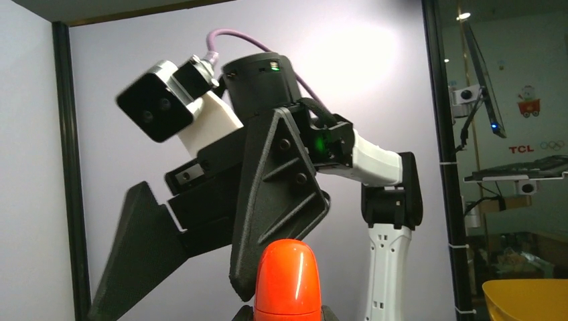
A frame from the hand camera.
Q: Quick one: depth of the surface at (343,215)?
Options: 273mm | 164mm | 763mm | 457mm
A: 763mm
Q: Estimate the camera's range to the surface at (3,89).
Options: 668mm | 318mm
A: 668mm
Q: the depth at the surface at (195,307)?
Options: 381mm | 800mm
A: 800mm
